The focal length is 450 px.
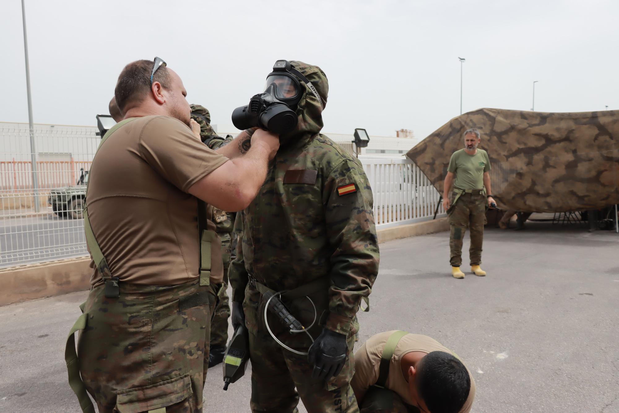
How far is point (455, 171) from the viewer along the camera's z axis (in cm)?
649

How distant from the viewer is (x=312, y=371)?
177 cm

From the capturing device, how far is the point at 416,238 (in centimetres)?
968

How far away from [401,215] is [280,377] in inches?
329

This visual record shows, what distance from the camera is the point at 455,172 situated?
6508 millimetres

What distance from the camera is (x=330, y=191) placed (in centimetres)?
182

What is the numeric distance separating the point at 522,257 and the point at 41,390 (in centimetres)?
678

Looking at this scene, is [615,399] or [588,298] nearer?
[615,399]

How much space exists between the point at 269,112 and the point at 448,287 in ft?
15.1

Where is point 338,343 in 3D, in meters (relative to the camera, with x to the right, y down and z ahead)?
(0.11, 0.52, 1.72)

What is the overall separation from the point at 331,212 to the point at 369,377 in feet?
3.37

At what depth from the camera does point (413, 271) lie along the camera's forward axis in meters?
6.61

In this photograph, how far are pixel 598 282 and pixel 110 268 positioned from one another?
595 centimetres

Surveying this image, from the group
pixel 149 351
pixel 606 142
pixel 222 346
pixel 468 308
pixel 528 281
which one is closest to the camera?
pixel 149 351

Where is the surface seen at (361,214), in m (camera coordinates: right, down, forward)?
(0.21, 0.03, 1.79)

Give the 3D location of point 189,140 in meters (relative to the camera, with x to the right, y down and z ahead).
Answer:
(-0.40, -0.22, 1.52)

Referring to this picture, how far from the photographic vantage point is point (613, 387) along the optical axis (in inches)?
117

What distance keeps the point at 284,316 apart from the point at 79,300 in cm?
429

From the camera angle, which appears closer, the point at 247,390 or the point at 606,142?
the point at 247,390

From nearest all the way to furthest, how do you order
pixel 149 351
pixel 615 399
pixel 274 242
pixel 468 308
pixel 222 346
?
pixel 149 351 → pixel 274 242 → pixel 615 399 → pixel 222 346 → pixel 468 308

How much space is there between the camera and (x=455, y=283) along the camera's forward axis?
5789 millimetres

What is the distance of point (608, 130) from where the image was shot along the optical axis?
8.85 m

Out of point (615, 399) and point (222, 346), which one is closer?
point (615, 399)
